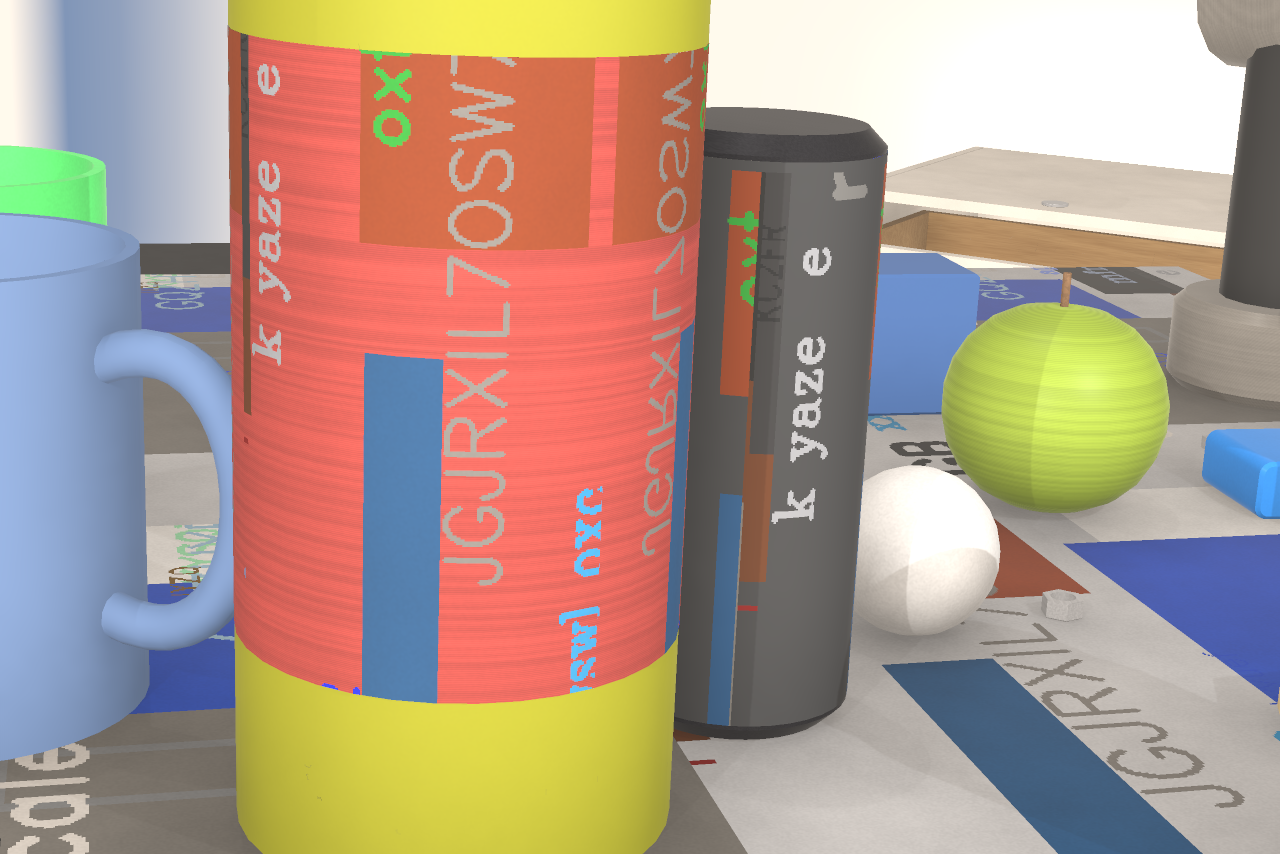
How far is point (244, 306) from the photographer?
1.224 feet

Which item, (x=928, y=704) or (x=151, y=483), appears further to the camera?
(x=151, y=483)

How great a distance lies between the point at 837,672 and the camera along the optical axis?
0.46m

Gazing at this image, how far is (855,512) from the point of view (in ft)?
1.49

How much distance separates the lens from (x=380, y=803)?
1.237ft

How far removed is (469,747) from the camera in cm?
37.3

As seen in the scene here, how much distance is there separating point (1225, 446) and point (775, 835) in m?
0.29

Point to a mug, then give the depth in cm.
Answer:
(88, 483), 43.1 cm

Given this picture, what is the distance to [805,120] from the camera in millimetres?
446

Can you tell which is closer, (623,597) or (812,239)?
(623,597)

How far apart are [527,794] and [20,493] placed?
0.409ft

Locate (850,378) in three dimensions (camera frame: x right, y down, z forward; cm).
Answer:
(4.5, -1.0, 44.1)

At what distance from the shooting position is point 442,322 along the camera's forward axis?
13.83 inches

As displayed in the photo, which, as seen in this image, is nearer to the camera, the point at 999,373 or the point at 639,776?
the point at 639,776

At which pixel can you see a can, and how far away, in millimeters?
(777, 418), 434 millimeters

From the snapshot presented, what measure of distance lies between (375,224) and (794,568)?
13.9 centimetres

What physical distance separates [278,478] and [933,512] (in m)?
0.19

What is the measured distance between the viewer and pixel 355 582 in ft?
1.20

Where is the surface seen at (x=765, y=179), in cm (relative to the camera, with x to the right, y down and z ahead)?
(2.5, -5.0, 42.0)
